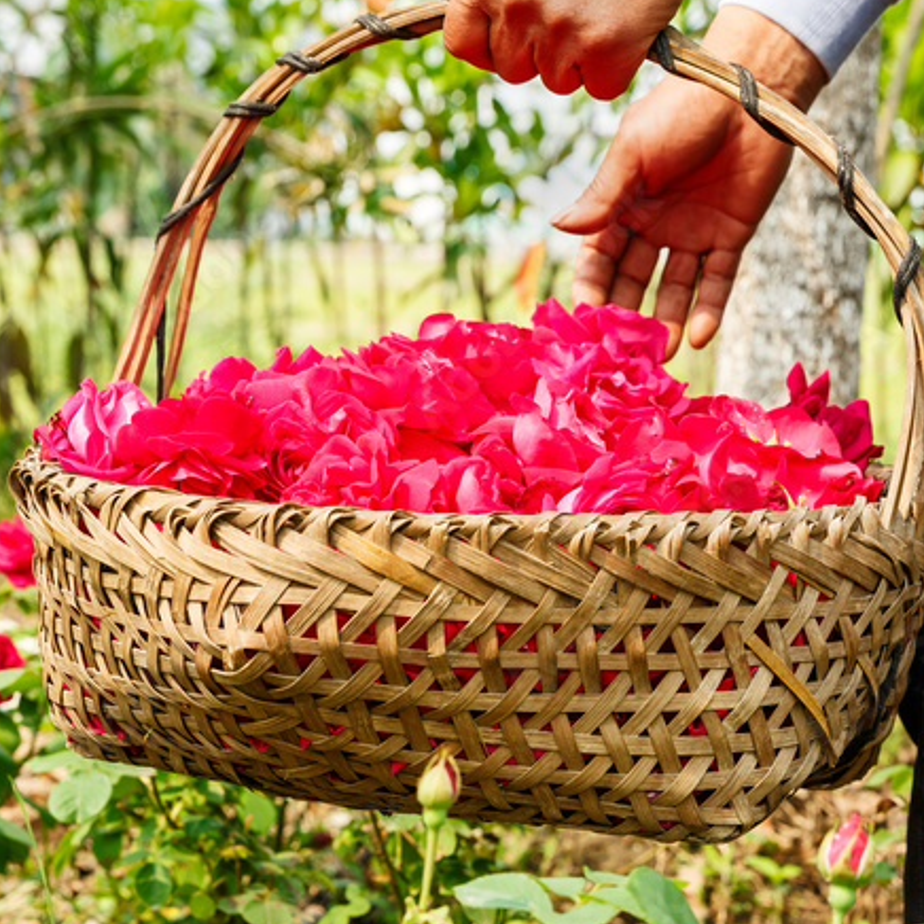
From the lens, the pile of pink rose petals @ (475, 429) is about 0.947 meters away.
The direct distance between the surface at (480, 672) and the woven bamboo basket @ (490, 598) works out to 0.032 meters.
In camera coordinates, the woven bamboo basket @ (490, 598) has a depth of 0.815 meters.
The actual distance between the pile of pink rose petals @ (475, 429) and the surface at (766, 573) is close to 0.171 meters.
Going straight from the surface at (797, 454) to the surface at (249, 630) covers 0.274 meters.
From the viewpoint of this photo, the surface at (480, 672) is 0.828 meters away.
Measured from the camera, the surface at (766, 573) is 0.834 meters away.
